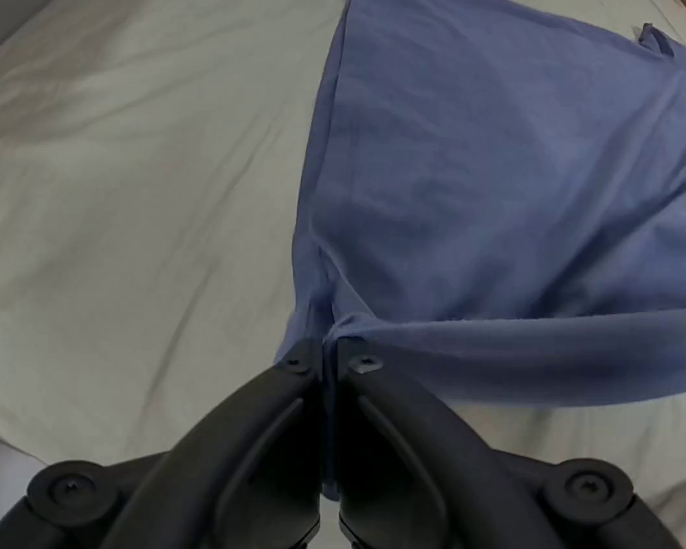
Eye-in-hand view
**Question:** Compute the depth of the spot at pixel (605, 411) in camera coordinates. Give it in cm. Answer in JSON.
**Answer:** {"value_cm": 17.6}

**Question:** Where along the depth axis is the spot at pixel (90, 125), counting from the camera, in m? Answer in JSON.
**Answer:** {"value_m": 0.221}

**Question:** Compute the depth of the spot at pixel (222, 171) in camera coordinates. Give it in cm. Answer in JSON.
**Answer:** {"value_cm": 21.5}

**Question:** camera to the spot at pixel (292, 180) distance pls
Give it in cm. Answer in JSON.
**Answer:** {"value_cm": 21.7}

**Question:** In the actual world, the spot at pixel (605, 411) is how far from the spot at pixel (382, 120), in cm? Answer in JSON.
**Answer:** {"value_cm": 23.7}

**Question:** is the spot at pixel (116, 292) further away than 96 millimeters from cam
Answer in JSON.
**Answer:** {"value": true}

